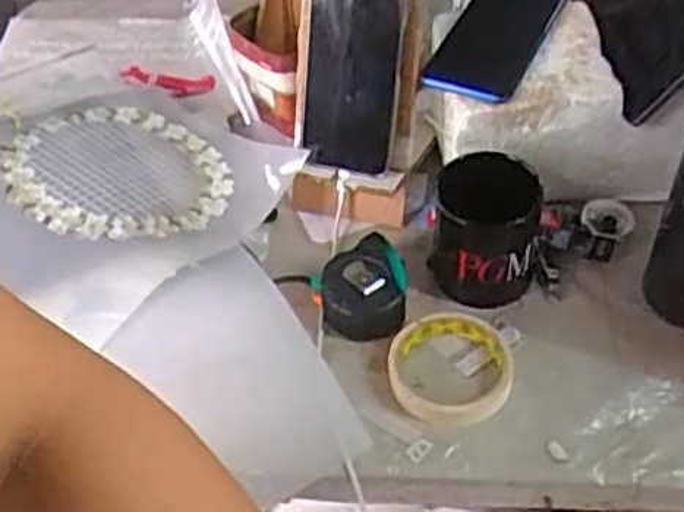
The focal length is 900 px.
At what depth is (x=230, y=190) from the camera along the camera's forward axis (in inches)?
31.18

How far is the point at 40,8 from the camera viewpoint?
3.539ft

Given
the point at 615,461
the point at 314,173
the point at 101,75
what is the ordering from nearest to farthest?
the point at 615,461 → the point at 314,173 → the point at 101,75

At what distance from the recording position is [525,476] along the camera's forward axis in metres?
0.634

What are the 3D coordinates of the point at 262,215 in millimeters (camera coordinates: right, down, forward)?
(-71, -36, 807)

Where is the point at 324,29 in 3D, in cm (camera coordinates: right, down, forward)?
(-1.4, -18.7, 74.0)

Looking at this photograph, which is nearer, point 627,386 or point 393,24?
point 627,386

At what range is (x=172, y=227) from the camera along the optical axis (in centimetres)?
74.0

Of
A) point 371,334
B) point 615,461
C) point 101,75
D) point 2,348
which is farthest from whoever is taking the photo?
point 101,75

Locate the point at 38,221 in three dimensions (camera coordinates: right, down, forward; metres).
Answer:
(-0.248, -0.028, 0.734)

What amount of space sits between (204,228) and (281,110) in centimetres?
19.5

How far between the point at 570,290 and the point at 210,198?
1.039ft

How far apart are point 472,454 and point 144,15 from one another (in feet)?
2.256

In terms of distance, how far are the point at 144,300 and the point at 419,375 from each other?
22.4 cm

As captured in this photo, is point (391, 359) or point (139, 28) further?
point (139, 28)

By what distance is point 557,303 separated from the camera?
733mm

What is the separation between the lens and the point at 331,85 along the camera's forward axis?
0.757 meters

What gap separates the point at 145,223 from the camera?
73.6 cm

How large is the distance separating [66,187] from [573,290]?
436 millimetres

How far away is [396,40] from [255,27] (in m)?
0.222

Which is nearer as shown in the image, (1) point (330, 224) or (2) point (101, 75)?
(1) point (330, 224)

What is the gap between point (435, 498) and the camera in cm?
65.6

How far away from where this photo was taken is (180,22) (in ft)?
3.325
